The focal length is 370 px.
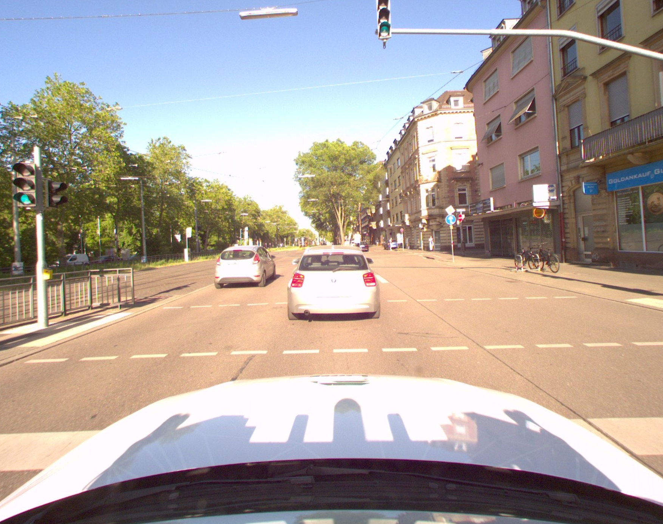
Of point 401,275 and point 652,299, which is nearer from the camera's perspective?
point 652,299

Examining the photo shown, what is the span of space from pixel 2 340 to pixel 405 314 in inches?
273

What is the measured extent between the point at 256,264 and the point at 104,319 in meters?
4.91

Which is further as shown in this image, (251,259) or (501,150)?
(501,150)

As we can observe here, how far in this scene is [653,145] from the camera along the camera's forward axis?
11.7m

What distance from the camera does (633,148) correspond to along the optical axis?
1230cm

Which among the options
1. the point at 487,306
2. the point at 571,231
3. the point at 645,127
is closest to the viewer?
the point at 487,306

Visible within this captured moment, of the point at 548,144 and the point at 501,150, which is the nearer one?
the point at 548,144

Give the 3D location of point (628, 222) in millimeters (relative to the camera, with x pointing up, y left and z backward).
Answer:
(1664, -12530, -15302)

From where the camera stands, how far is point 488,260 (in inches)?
841

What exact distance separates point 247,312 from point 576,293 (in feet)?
27.8

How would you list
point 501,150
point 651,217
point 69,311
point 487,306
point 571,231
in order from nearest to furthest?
point 487,306 < point 69,311 < point 651,217 < point 571,231 < point 501,150

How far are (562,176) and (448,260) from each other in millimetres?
8018

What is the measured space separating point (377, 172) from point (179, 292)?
5052cm

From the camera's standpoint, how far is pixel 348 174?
64.3 m

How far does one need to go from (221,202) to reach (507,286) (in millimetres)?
70468

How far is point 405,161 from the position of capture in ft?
168

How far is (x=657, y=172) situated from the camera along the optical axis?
482 inches

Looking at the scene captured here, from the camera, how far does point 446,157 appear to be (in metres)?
40.4

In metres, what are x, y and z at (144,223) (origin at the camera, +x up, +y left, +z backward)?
(5.19, 25.09, -48.89)

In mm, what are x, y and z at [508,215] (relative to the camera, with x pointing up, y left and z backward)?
(2926, -11174, -22880)

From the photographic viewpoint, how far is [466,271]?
16.5 metres

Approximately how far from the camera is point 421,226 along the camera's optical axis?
140 ft
